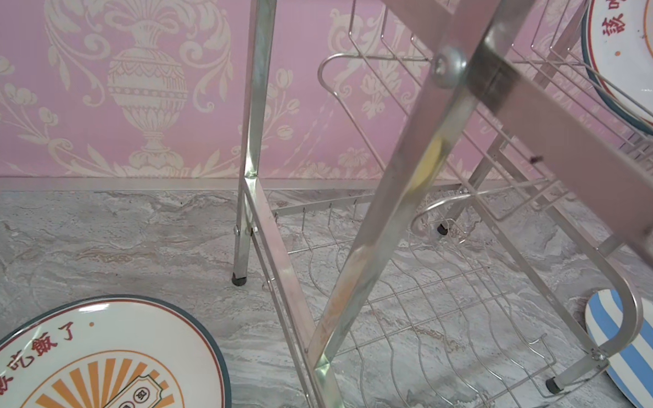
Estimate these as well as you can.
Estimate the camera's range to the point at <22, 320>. 33.1cm
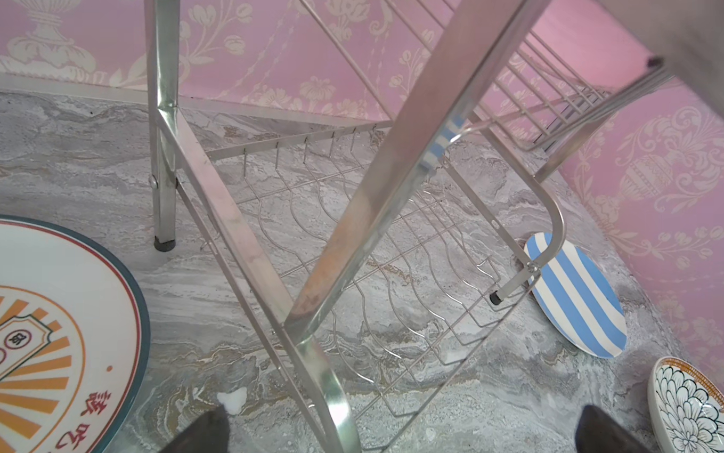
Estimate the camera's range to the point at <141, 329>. 27.8cm
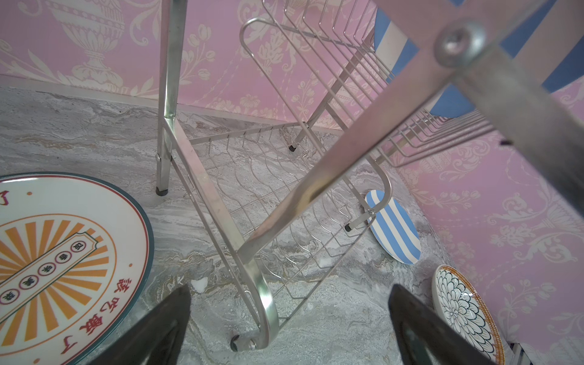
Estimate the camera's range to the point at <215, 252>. 30.8cm
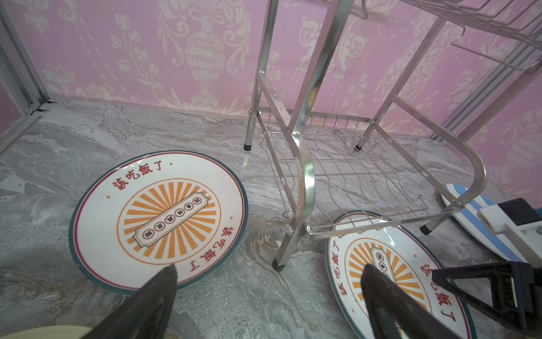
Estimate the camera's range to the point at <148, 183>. 28.2cm
